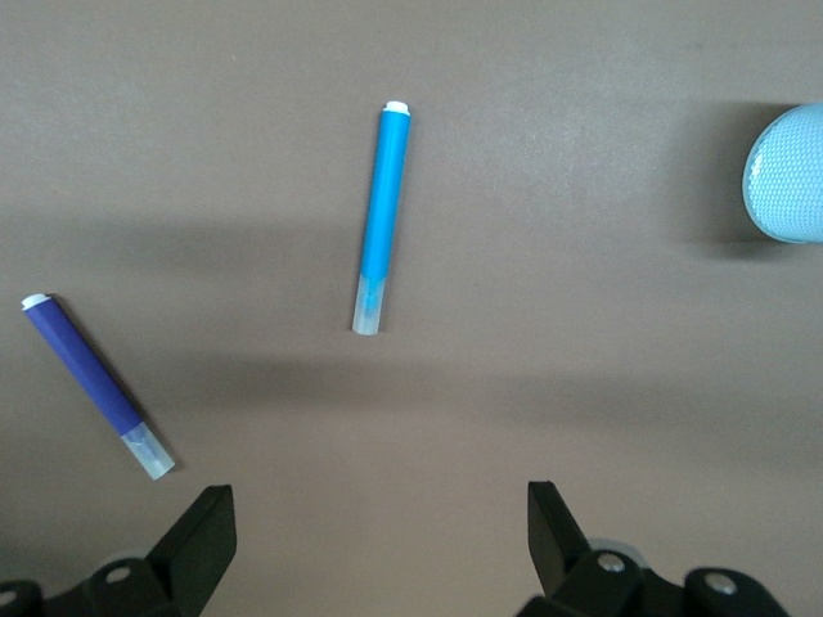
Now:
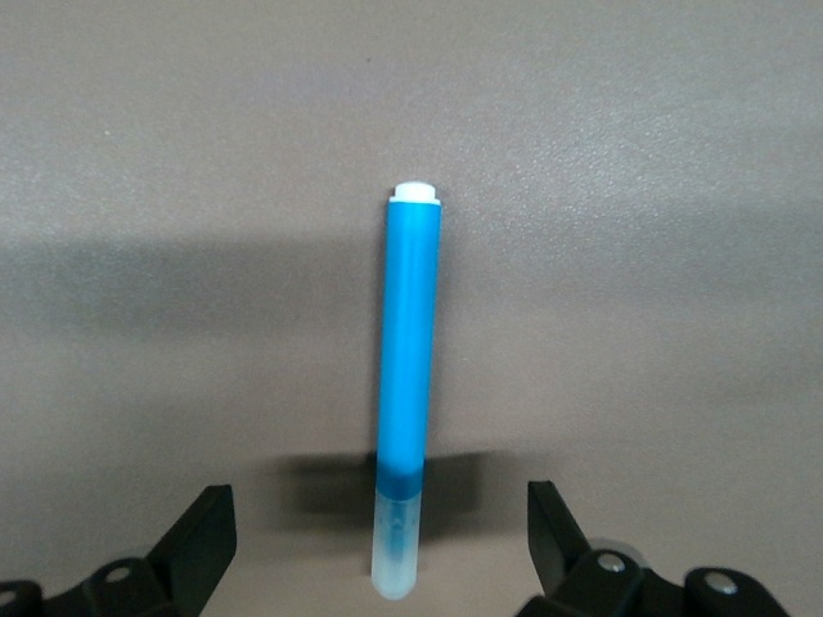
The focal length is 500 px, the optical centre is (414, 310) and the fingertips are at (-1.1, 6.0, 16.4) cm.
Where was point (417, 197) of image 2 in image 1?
[396, 109]
